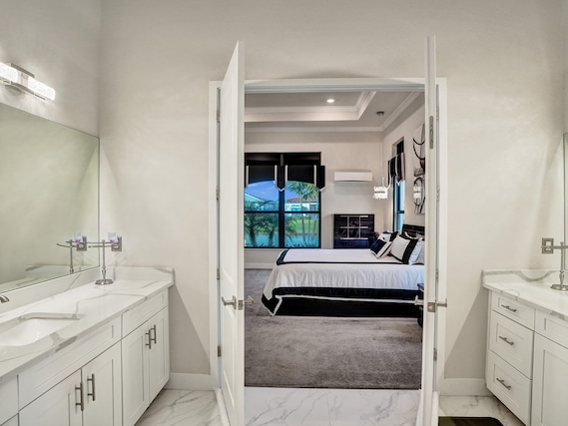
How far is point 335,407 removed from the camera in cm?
238

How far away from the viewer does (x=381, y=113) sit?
6.16 m

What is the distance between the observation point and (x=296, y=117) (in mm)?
6245

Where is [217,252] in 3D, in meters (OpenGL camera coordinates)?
(-0.51, -0.30, -2.51)

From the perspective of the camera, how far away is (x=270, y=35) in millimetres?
2460

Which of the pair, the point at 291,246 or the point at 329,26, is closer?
the point at 329,26

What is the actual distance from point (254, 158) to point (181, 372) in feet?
17.6

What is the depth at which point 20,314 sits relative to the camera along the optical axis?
169cm

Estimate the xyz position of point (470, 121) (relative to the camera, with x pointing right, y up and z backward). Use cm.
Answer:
(137, 67, -245)

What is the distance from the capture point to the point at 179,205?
253 cm

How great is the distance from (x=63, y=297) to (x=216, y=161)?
4.37 ft

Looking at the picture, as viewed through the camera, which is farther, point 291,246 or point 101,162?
point 291,246

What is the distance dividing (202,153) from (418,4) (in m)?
1.93

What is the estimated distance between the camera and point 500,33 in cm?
243

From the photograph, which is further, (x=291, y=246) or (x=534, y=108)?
(x=291, y=246)

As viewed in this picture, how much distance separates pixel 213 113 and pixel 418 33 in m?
1.62

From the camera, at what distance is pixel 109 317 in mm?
1702

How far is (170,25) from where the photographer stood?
249 cm

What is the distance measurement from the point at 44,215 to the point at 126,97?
1061 millimetres

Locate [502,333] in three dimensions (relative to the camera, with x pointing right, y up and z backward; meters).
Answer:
(1.51, -0.84, -2.30)

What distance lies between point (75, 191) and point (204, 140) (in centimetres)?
97
